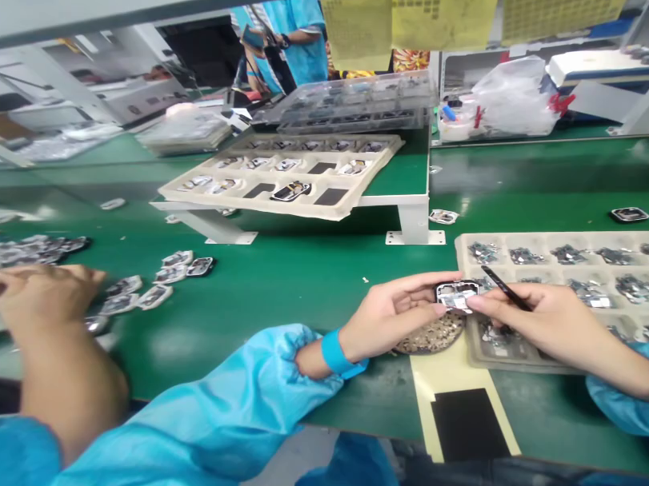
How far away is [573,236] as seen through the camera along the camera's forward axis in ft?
0.92

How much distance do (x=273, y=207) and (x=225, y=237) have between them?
24.4cm

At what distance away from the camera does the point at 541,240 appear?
0.975 ft

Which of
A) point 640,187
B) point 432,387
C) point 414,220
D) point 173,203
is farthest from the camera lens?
point 640,187

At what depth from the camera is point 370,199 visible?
30.1 centimetres

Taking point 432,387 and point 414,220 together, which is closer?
point 432,387

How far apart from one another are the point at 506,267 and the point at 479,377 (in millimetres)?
176

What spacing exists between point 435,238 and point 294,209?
23.2 cm

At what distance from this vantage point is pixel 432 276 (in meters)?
0.24

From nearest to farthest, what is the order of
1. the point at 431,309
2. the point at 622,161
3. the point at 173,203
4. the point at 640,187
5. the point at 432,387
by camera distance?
the point at 431,309, the point at 432,387, the point at 173,203, the point at 622,161, the point at 640,187

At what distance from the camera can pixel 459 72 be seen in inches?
90.86

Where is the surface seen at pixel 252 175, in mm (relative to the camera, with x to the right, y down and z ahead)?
(-98, -129, 395)

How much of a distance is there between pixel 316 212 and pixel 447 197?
639mm

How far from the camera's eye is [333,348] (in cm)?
24.5

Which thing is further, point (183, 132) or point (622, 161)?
point (183, 132)

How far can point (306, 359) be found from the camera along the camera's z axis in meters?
0.26

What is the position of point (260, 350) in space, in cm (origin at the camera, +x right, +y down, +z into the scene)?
(-6.0, 14.2, 27.7)

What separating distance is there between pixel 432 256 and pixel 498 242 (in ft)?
0.35

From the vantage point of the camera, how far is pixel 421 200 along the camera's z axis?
0.948ft

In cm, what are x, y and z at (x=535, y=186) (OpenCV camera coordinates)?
(67.5, -24.8, 66.1)

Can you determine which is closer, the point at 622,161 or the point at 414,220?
the point at 414,220

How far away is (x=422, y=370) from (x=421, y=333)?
2.00 inches

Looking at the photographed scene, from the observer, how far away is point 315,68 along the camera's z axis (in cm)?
118.7
